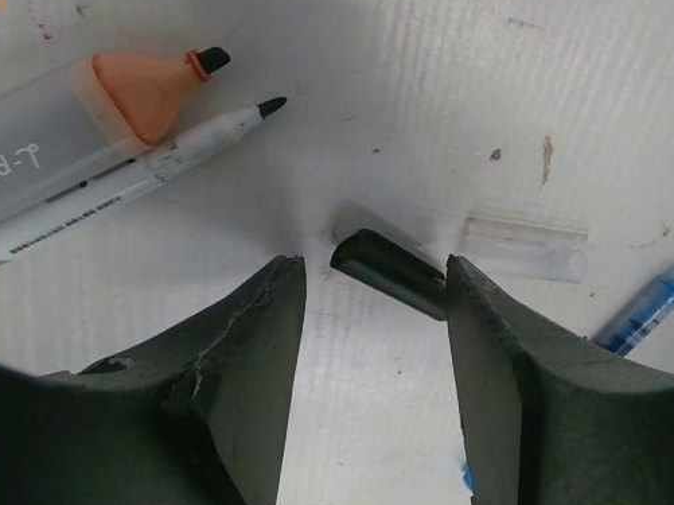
With the origin at the black cap @ column 393, row 272 and x increasing to the left in the image, is the thin white pen @ column 117, row 185's x coordinate positive or negative? Format: JSON

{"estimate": "positive"}

Reading across the image the way English is read, which one comes later, the fat grey marker @ column 23, row 164 or the black cap @ column 393, row 272? Format: JSON

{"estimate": "the black cap"}

If the image were mistakenly rotated 180 degrees, which side of centre would the fat grey marker @ column 23, row 164 land on, right or left? Format: JSON

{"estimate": "right"}

